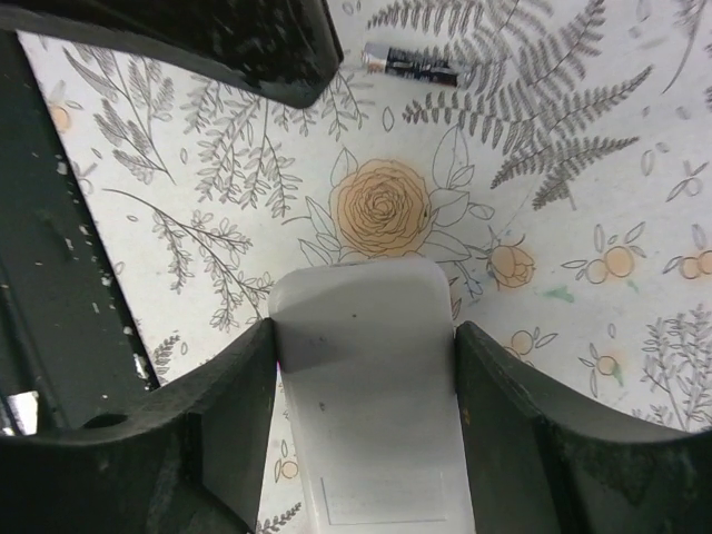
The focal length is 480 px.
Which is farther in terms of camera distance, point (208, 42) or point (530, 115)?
point (530, 115)

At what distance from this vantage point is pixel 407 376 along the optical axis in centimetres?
13.5

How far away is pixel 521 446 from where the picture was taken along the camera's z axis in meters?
0.080

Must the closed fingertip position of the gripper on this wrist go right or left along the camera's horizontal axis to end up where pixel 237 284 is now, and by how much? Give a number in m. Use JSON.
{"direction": "left", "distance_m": 0.052}

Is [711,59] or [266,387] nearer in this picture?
[266,387]

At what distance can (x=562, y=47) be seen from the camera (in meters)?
0.188

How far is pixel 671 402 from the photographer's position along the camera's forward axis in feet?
0.638

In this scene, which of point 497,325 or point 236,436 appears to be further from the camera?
point 497,325

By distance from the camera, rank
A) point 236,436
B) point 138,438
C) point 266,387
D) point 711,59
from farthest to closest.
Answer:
point 711,59, point 266,387, point 236,436, point 138,438

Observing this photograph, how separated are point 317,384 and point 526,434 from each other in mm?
73

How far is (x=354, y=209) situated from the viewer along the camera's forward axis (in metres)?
0.196

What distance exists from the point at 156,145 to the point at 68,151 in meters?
0.037

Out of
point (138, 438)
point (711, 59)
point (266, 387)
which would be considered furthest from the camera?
point (711, 59)

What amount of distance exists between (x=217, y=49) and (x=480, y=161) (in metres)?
0.134

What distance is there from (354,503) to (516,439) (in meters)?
0.079

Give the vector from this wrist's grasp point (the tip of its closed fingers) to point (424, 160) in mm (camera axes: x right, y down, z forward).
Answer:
(24, -63, 45)

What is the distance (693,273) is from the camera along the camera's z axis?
7.51 inches

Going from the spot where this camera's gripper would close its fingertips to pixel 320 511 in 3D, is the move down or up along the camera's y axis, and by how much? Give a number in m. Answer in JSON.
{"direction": "down", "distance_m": 0.053}

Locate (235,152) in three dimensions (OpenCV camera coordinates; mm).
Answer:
(-49, -46, 197)

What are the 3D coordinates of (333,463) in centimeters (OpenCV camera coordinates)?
(-0.7, 5.8, 14.1)

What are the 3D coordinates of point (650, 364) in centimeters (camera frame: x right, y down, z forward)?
(12.2, 4.0, 19.4)

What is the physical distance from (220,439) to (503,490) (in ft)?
0.178

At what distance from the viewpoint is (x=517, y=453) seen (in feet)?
0.268

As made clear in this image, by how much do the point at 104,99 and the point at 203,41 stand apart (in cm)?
14.7

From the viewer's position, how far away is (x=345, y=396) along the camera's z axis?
0.138 m

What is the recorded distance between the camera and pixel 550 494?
0.067 metres

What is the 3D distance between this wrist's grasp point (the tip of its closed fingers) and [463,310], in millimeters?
63
